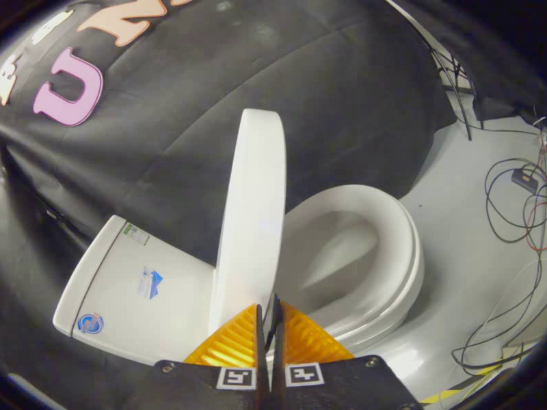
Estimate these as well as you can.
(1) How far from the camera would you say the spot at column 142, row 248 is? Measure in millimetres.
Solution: It's about 436 millimetres away.
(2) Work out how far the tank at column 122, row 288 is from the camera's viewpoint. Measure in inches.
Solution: Approximately 13.0 inches.
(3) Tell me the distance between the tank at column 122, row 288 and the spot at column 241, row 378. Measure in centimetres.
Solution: Roughly 40.3 centimetres in a straight line.
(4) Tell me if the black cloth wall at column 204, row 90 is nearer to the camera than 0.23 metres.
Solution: Nope
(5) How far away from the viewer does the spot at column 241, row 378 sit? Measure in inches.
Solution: Somewhere near 2.3 inches.
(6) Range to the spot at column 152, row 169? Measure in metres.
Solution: Depth: 0.580 metres.
